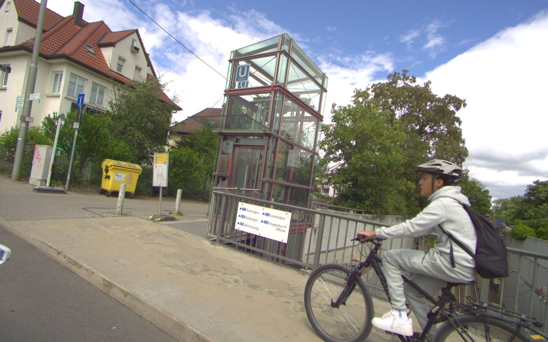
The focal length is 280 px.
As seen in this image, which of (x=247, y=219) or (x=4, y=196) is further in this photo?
(x=4, y=196)

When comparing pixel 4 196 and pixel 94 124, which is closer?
pixel 4 196

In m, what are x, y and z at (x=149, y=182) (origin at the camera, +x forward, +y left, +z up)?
(14.02, 6.25, -0.20)

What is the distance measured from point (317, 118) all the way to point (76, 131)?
9732 millimetres

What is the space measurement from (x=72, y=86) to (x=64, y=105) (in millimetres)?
1485

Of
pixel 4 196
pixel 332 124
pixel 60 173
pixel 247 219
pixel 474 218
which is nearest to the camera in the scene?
pixel 474 218

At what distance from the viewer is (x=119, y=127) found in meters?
14.1

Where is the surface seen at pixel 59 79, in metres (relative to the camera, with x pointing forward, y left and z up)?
(19.15, 14.66, 6.50)

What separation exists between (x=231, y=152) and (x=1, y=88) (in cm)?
2094

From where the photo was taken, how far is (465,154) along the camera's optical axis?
26482 mm

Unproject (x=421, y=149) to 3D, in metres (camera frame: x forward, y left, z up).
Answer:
(28.36, -14.78, 2.86)

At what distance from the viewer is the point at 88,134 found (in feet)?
37.5

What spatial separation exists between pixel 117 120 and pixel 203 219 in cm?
940

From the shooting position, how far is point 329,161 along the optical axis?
18.7 meters

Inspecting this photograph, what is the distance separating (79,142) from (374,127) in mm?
14508

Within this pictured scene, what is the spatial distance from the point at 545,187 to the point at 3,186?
52261mm

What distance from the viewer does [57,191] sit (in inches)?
383

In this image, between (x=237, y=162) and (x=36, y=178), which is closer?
(x=237, y=162)

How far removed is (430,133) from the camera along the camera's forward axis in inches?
1216

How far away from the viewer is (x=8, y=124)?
18.4m

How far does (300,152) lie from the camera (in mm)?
8608

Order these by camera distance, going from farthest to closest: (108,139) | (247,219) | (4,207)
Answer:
1. (108,139)
2. (4,207)
3. (247,219)

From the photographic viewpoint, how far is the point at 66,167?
37.6 feet
